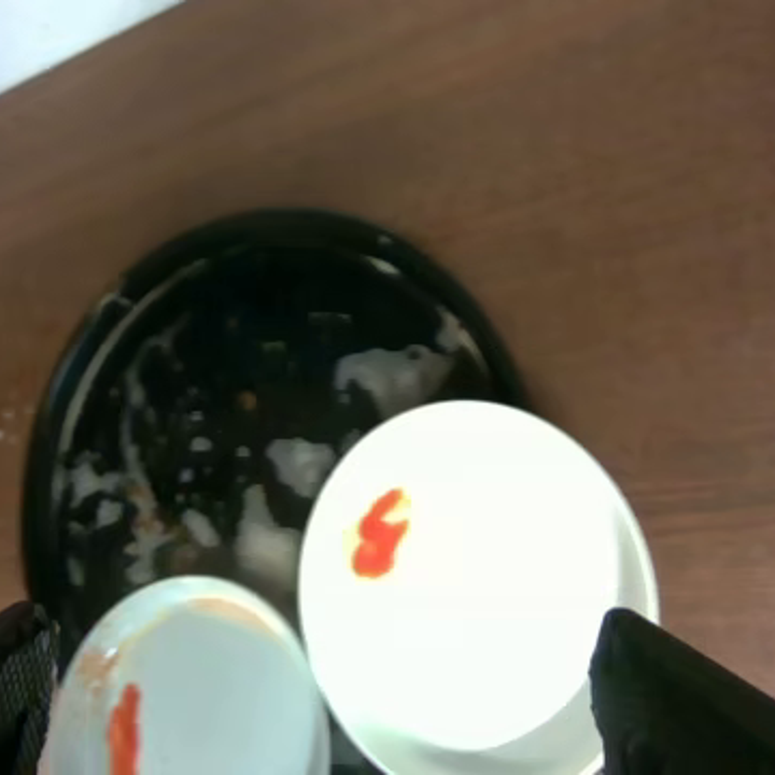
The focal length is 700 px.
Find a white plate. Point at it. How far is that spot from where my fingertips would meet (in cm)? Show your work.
Where the fingertips would meet: at (317, 642), depth ~ 9.5 cm
White plate: at (451, 642), depth ~ 35.5 cm
Ahead = object depth - fingertip depth = 35.5 - 9.5 = 26.0 cm
Right of the fingertips ~ 6.7 cm
Down from the fingertips ~ 9.6 cm
Straight-line distance = sqrt(ahead**2 + right**2 + down**2) = sqrt(26.0**2 + 6.7**2 + 9.6**2) = 28.5 cm
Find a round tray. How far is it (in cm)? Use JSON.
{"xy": [285, 330], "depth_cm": 44.2}
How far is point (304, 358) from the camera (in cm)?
43.2
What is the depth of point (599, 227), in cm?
36.6
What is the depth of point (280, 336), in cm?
44.3
